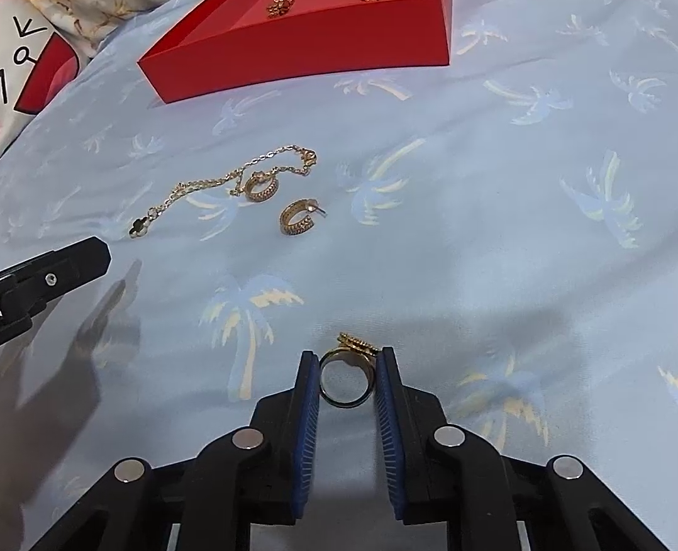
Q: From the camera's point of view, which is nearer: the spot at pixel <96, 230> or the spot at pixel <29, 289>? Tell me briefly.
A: I'd say the spot at pixel <29, 289>.
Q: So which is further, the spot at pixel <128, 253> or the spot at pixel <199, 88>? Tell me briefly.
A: The spot at pixel <199, 88>, I'd say.
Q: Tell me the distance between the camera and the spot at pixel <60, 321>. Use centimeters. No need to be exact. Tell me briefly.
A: About 19 centimetres from the camera.
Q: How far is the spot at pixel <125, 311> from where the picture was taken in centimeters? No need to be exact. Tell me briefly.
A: I'd estimate 17 centimetres.
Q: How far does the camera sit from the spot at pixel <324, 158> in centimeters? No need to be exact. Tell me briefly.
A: Approximately 19 centimetres.
